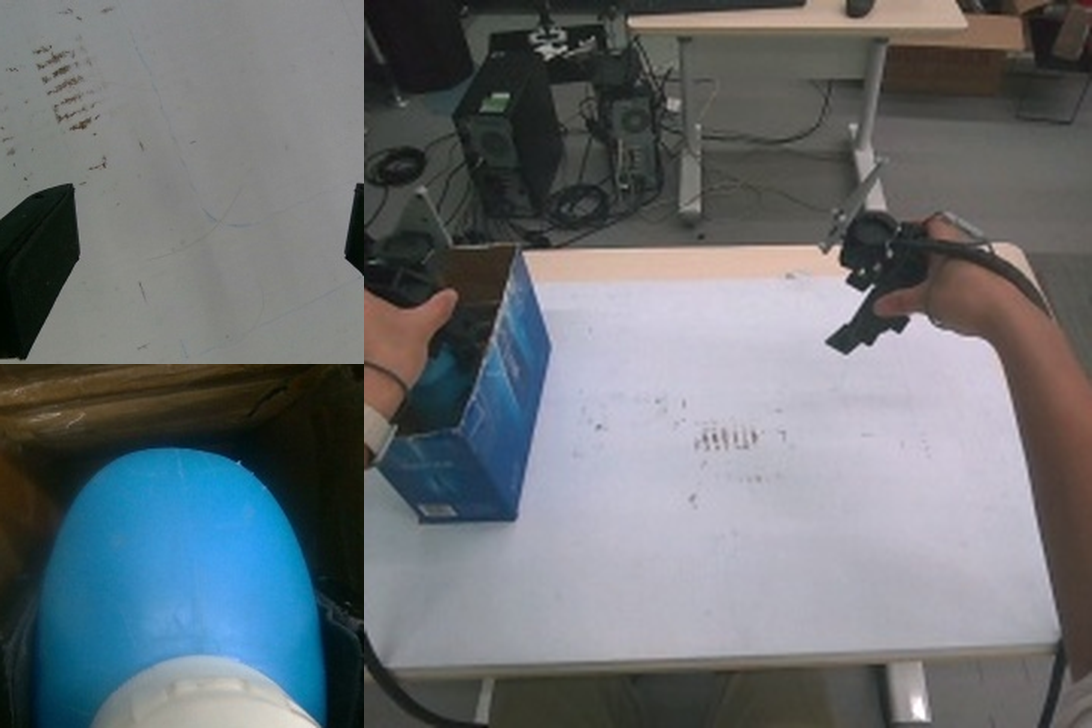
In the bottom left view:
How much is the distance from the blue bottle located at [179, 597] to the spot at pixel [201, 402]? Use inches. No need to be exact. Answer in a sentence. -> distance from the blue bottle located at [179, 597] to the spot at pixel [201, 402] is roughly 3 in
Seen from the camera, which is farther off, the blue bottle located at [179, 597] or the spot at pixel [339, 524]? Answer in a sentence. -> Measured from the camera, the farther of the blue bottle located at [179, 597] and the spot at pixel [339, 524] is the spot at pixel [339, 524].
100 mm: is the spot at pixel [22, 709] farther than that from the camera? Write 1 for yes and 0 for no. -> 0
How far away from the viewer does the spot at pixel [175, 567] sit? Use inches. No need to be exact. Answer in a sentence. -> The estimated depth of the spot at pixel [175, 567] from the camera is 3 in.
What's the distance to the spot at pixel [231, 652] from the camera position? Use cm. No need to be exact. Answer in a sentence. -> The distance from the camera to the spot at pixel [231, 652] is 7 cm.
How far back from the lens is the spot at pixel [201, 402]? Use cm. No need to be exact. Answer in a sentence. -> From where the picture was taken, the spot at pixel [201, 402] is about 13 cm away.
